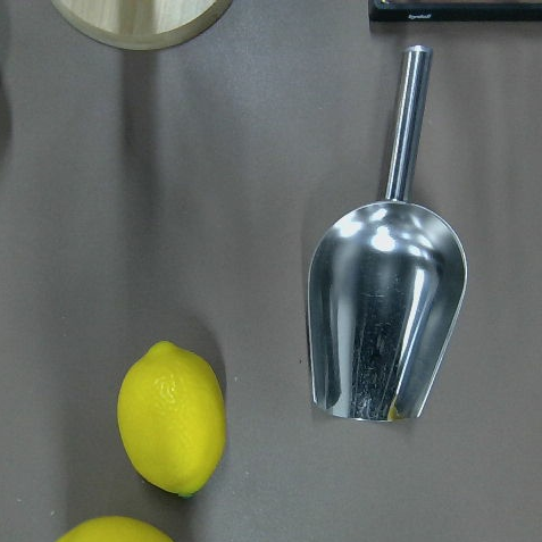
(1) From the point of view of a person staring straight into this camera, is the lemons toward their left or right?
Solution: right
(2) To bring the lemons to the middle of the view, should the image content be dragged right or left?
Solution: right
